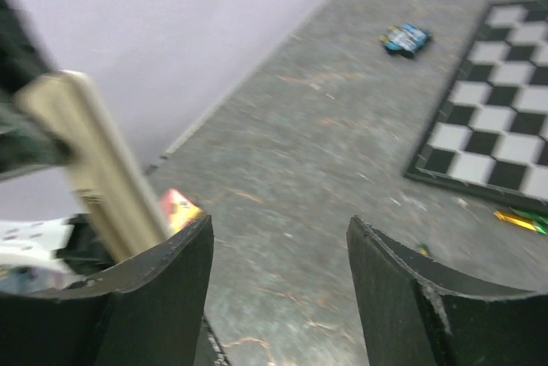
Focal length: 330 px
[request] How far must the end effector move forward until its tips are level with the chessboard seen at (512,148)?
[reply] 17.5 centimetres
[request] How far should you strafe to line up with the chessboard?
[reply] 25.2 centimetres to the right
